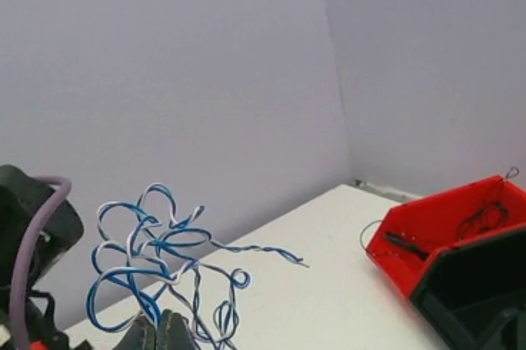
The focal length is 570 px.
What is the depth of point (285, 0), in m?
0.837
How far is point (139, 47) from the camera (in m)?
0.765
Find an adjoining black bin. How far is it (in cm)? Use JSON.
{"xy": [506, 282], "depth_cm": 61.2}
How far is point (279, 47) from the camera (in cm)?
85.8
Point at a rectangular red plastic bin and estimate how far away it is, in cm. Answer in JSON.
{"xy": [420, 229], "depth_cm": 70.1}
